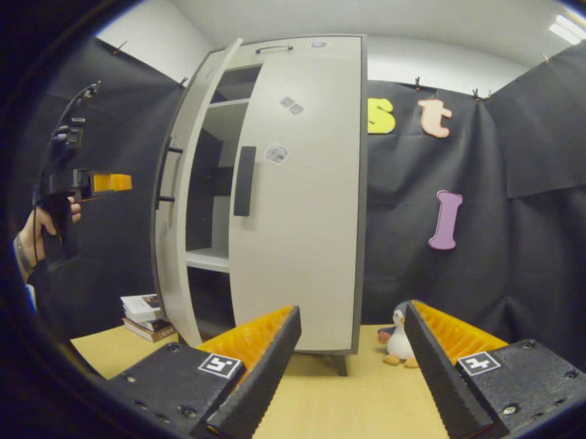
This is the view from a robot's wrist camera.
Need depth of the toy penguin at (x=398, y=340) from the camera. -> Around 52.6 cm.
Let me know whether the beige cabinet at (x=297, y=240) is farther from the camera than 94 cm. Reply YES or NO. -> NO.
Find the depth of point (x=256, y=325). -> Around 12.4 cm.
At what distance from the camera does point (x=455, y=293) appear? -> Around 79.0 cm.
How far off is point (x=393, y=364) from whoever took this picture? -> Around 48.8 cm.
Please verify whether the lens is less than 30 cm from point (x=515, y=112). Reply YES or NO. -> NO.
